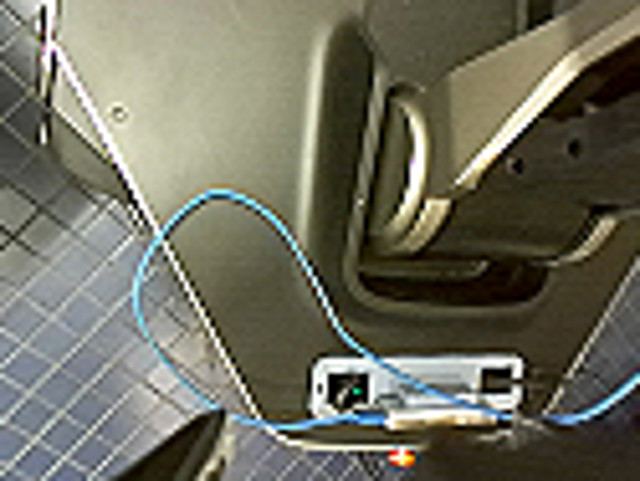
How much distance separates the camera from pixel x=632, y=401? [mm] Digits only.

1080

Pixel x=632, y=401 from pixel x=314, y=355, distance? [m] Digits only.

1.034

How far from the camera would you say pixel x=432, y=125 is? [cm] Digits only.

30.9

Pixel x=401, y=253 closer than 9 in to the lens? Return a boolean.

False

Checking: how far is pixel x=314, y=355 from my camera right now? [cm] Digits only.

38.4

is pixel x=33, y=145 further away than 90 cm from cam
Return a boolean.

False

